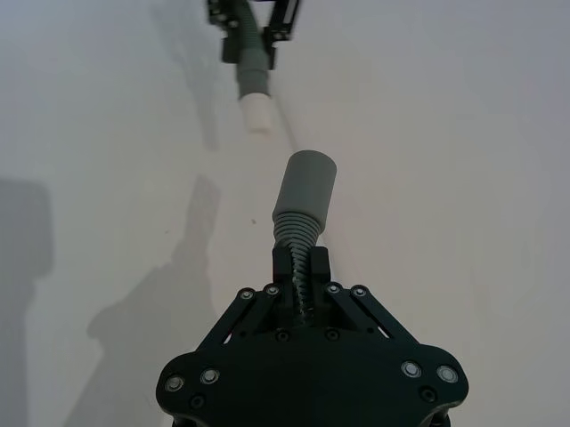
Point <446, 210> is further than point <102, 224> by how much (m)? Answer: 0.193 metres
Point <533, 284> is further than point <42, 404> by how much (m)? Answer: 0.222 metres
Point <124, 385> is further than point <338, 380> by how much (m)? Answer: 0.098 metres
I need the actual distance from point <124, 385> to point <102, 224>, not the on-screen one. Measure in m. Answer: 0.098 metres
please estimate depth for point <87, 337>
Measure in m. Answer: 0.196 metres
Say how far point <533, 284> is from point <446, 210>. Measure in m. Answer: 0.125 metres
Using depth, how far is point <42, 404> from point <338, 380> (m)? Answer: 0.160 metres
